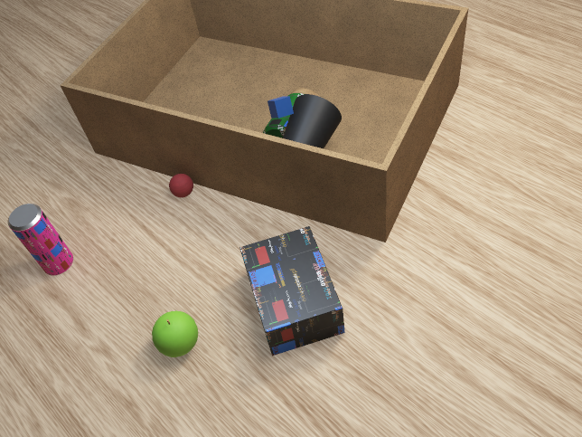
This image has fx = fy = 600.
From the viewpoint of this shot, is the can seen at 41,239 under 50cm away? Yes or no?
no

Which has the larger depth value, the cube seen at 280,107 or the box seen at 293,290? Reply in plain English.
Comparing the cube seen at 280,107 with the box seen at 293,290, the object at greater depth is the cube.

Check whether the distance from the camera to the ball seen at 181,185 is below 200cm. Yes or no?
yes

